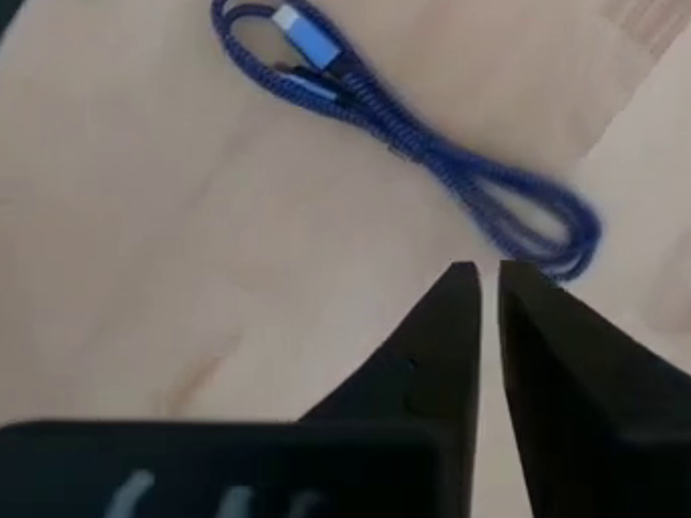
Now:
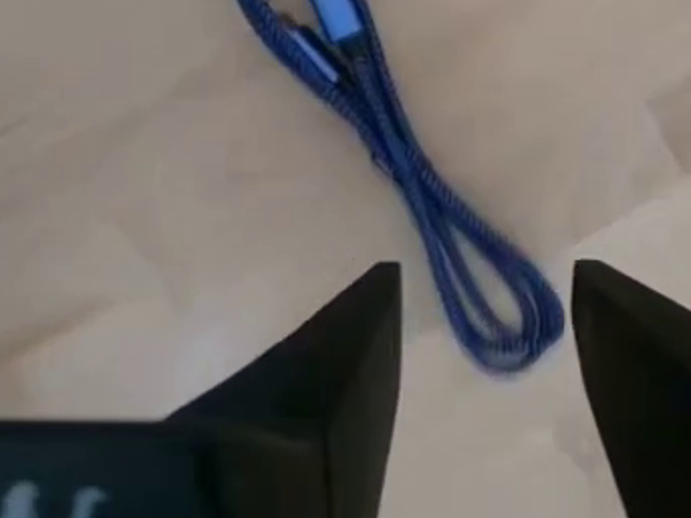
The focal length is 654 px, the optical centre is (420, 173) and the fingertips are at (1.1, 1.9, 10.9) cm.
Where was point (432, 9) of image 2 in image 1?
[390, 9]
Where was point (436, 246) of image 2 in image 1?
[468, 197]
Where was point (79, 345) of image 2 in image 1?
[232, 369]
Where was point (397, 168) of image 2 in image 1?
[410, 149]
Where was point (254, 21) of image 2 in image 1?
[258, 79]
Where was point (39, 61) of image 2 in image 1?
[117, 175]
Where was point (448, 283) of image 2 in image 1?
[490, 223]
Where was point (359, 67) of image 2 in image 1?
[350, 81]
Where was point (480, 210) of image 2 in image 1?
[494, 153]
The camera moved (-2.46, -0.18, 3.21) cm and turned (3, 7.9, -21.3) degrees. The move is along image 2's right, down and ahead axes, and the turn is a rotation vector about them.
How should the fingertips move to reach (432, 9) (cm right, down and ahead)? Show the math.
Match in image 1: (390, 9)
Lens distortion: small
Without the rotation = (390, 9) rotated by (-3, -7.9, 21.3) degrees = (357, 27)
Shift in x = 357 - 432 = -75 px
Pixels from centre = 357 - 420 = -63 px
Depth = (focal length * move right - pixels from centre * move ahead) / shift = (654 * (-2.46) - (-63) * 3.21) / (-75) = (-1608.84 - (-202.23)) / (-75) = -1406.61 / (-75) = 18.8 cm
Right of the camera = (x - centre x) * depth / focal length = (432 - 420) * 18.8 / 654 = 0.3 cm
Down from the camera = (y - centre y) * depth / focal length = (9 - 173) * 18.8 / 654 = -4.7 cm
Offset = (right, down, depth) - fingertips = (0.3, -4.7, 18.8) - (1.1, 1.9, 10.9) = (-0.8, -6.6, 7.9) cm
Between the fingers? no
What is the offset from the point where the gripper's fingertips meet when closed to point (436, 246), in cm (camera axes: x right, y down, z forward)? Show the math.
Match in image 1: (468, 197)
Lens distortion: small
Without the rotation = (468, 197) rotated by (-3, -7.9, 21.3) degrees = (361, 230)
Shift in x = 361 - 436 = -75 px
Pixels from centre = 361 - 420 = -59 px
Depth = (focal length * move right - pixels from centre * move ahead) / shift = (654 * (-2.46) - (-59) * 3.21) / (-75) = (-1608.84 - (-189.39)) / (-75) = -1419.45 / (-75) = 18.9 cm
Right of the camera = (x - centre x) * depth / focal length = (436 - 420) * 18.9 / 654 = 0.5 cm
Down from the camera = (y - centre y) * depth / focal length = (246 - 173) * 18.9 / 654 = 2.1 cm
Offset = (right, down, depth) - fingertips = (0.5, 2.1, 18.9) - (1.1, 1.9, 10.9) = (-0.6, 0.2, 8.0) cm
Between the fingers? no
